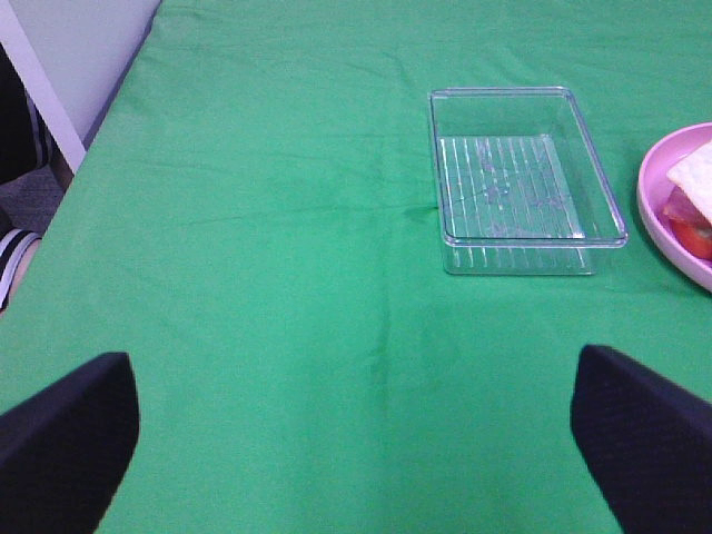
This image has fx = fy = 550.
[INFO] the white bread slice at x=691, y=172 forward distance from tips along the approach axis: 13.2 inches
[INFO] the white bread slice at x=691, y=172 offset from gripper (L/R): 11.0 inches right
